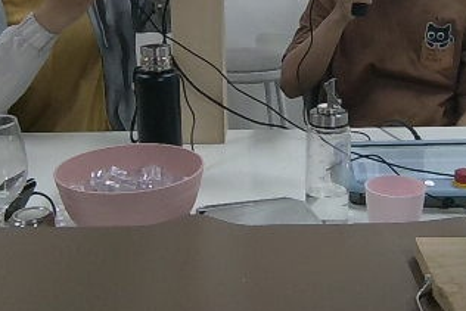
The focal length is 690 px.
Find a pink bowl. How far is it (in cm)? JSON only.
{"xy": [92, 208], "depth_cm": 82.5}
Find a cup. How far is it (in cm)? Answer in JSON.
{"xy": [393, 196], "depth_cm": 82.9}
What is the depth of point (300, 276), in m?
0.602
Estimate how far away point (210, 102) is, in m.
1.297
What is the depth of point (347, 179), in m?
0.929
